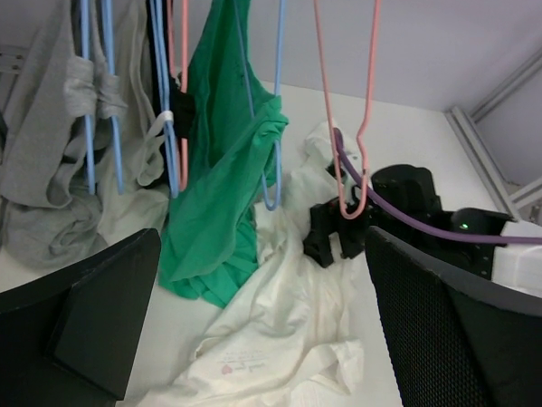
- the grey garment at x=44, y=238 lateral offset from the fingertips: Left 28.0 cm.
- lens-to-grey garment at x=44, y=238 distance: 45.7 cm.
